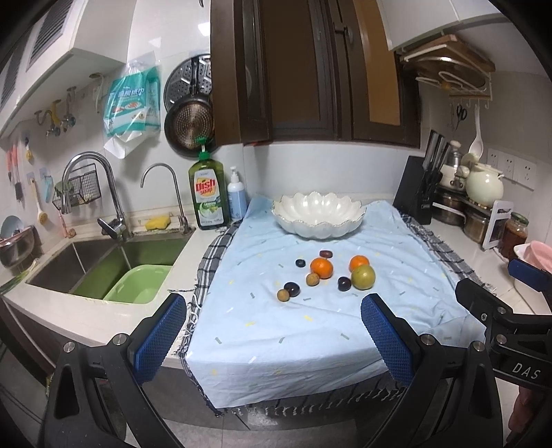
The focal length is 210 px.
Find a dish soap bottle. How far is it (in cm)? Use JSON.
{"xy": [207, 184], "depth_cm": 61.8}
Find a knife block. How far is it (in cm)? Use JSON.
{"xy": [411, 201], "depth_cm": 63.2}
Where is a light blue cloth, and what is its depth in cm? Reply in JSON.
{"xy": [255, 347], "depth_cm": 28.1}
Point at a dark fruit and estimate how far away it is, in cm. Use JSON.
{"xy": [290, 286], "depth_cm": 38.1}
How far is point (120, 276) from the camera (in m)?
0.661
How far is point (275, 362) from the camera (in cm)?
26.5
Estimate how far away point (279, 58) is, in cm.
64.9
